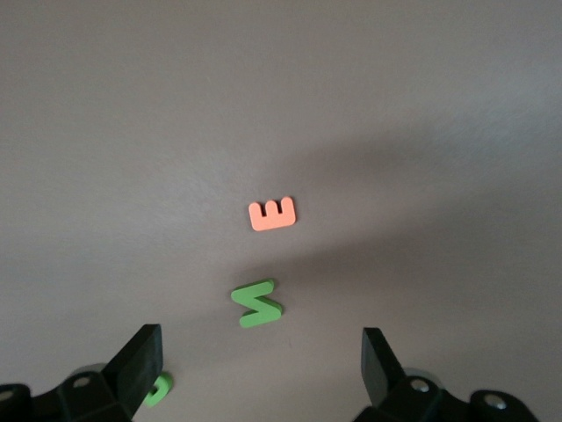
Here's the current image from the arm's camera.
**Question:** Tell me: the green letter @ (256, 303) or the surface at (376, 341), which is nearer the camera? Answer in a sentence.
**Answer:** When the green letter @ (256, 303) and the surface at (376, 341) are compared by distance to the camera, the closer is the surface at (376, 341).

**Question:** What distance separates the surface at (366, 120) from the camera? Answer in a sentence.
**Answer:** The surface at (366, 120) is at a depth of 0.239 m.

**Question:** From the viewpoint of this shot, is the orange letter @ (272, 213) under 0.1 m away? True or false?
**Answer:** false

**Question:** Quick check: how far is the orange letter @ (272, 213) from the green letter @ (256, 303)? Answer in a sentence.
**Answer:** Between the orange letter @ (272, 213) and the green letter @ (256, 303), the distance is 0.068 m.

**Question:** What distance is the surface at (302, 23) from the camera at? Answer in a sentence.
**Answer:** The range from the camera to the surface at (302, 23) is 0.235 m.

